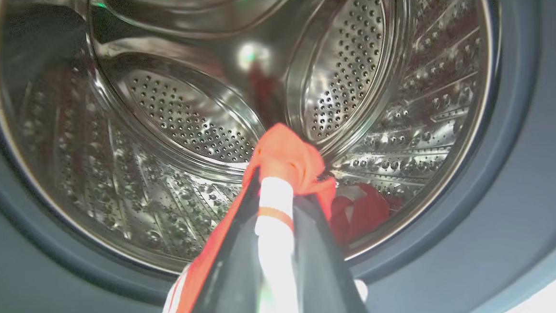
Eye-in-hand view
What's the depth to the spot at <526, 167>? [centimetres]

13.0 centimeters.

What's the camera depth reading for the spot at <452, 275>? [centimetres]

17.6 centimeters.

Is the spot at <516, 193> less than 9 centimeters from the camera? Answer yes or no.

No.

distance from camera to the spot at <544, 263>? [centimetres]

12.3 centimeters.

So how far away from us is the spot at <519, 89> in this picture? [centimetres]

12.6 centimeters.

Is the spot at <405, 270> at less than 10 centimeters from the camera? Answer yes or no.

No.

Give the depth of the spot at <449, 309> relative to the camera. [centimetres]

16.8 centimeters.

